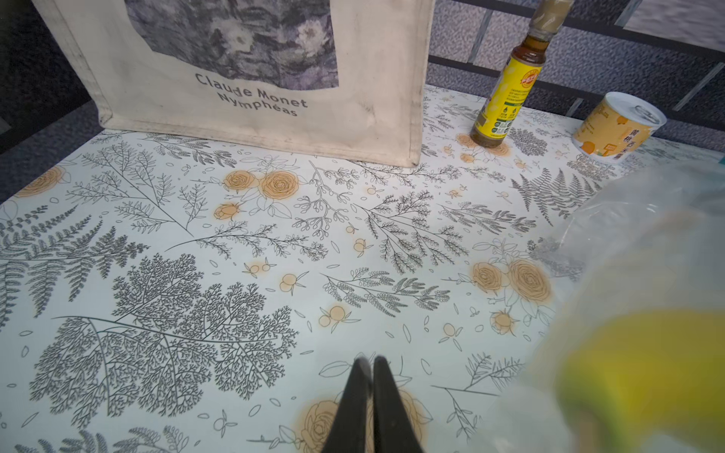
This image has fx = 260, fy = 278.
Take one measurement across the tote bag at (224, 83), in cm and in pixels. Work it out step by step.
Real span ≈ 33.4 cm
Opposite edges: (83, 83), (423, 83)
Span in pixels = 423 - 83 = 340 px
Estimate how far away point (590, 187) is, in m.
0.332
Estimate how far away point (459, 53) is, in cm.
43.3
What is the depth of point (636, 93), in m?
0.424
